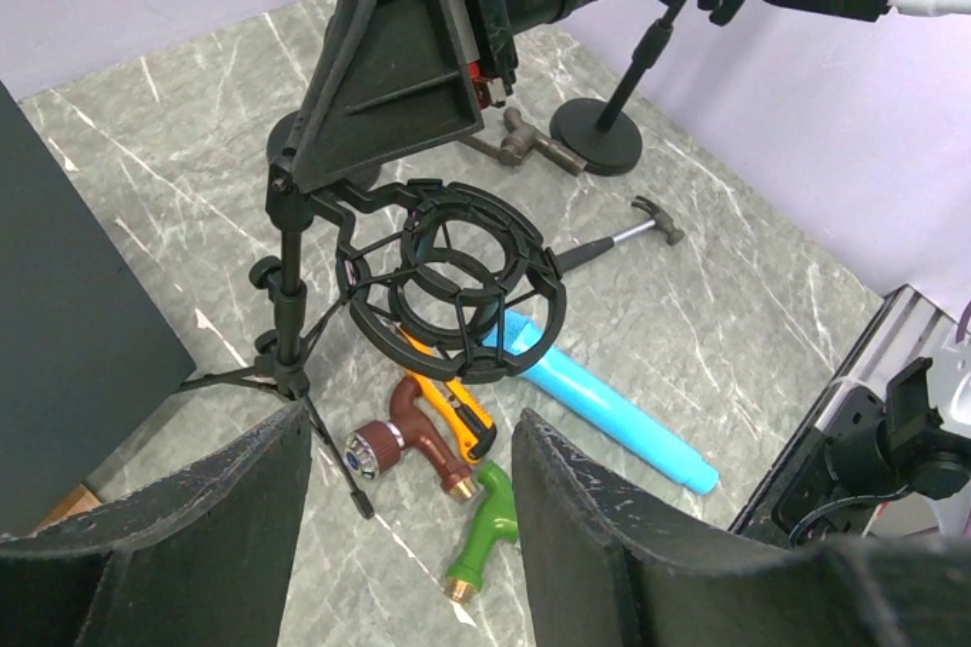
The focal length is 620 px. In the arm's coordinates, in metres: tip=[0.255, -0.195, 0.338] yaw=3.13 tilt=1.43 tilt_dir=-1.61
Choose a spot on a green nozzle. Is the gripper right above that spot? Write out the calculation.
Green nozzle: pixel (494, 523)
Going straight down, the gripper lands at: (322, 606)
Error right in the image ~ 0.118 m
Error up in the image ~ 0.059 m
Image right, in the arm's axes = (cos(yaw), sin(yaw)) = (cos(3.13), sin(3.13)) = (-1.000, 0.012)
Image up, in the arm's axes = (-sin(yaw), cos(yaw)) = (-0.012, -1.000)
Move = error right * image right + error up * image up = 0.118 * (-1.000, 0.012) + 0.059 * (-0.012, -1.000) = (-0.119, -0.058) m
New position = tip + move = (0.255, -0.195) + (-0.119, -0.058) = (0.136, -0.253) m
Distance to move = sqrt((-0.119)**2 + (-0.058)**2) = 0.132 m
Lined up (within 0.02 m)? 0.132 >= 0.02, so no
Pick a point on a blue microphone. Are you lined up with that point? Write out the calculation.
Blue microphone: pixel (556, 374)
Going straight down, the gripper lands at: (322, 606)
Error right in the image ~ 0.172 m
Error up in the image ~ 0.183 m
Image right, in the arm's axes = (cos(yaw), sin(yaw)) = (cos(3.13), sin(3.13)) = (-1.000, 0.012)
Image up, in the arm's axes = (-sin(yaw), cos(yaw)) = (-0.012, -1.000)
Move = error right * image right + error up * image up = 0.172 * (-1.000, 0.012) + 0.183 * (-0.012, -1.000) = (-0.174, -0.181) m
New position = tip + move = (0.255, -0.195) + (-0.174, -0.181) = (0.081, -0.376) m
Distance to move = sqrt((-0.174)**2 + (-0.181)**2) = 0.251 m
Lined up (within 0.02 m)? 0.251 >= 0.02, so no
